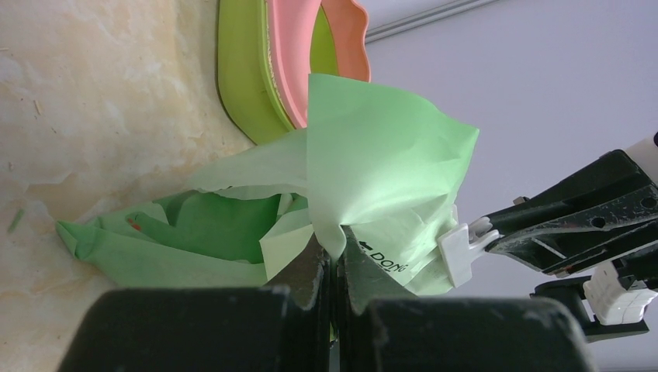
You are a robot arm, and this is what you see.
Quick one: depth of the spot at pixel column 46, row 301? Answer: 18.9 cm
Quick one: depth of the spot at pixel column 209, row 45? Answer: 39.5 cm
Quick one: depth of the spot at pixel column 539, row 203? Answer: 25.5 cm
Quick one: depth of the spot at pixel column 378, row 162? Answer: 11.3 cm
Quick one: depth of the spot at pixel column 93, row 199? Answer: 22.6 cm
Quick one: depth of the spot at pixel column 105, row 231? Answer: 21.2 cm
